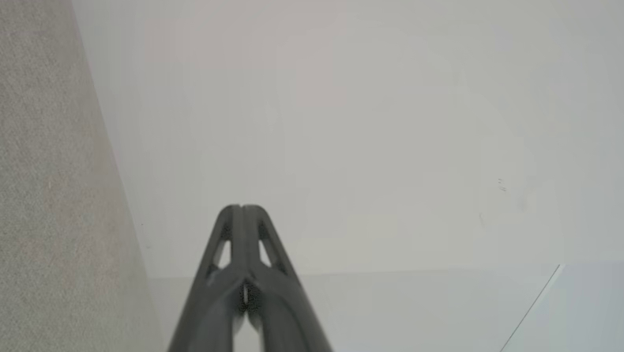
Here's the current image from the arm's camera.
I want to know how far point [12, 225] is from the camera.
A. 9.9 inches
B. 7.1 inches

B

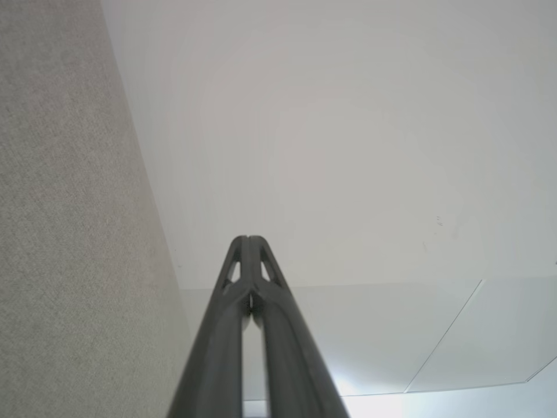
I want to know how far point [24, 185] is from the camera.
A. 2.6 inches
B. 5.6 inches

B

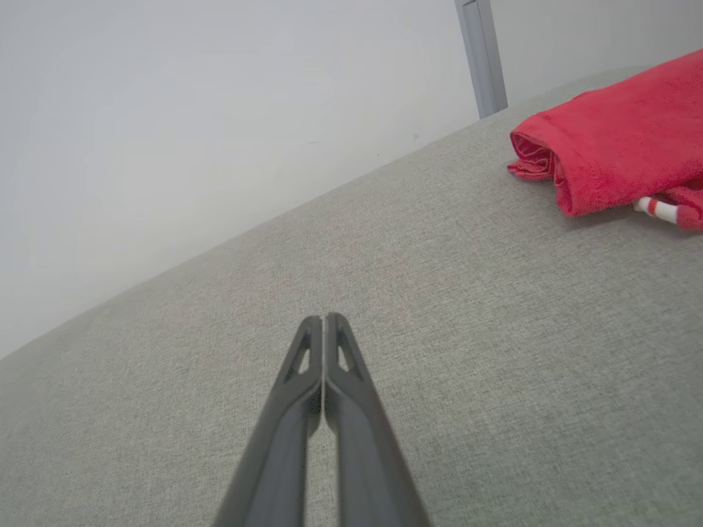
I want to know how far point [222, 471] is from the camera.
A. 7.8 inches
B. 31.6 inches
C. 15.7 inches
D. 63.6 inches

A

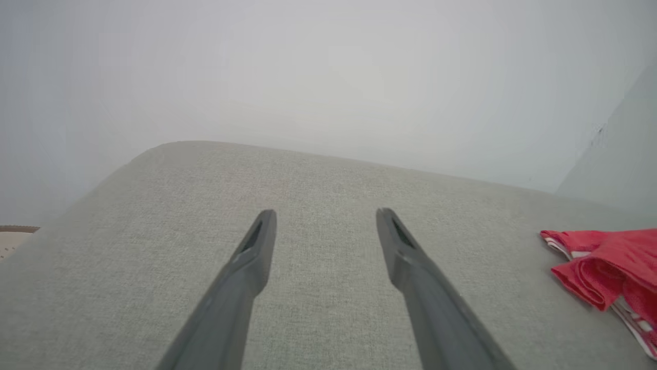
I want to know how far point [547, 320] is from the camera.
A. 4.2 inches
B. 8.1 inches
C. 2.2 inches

B

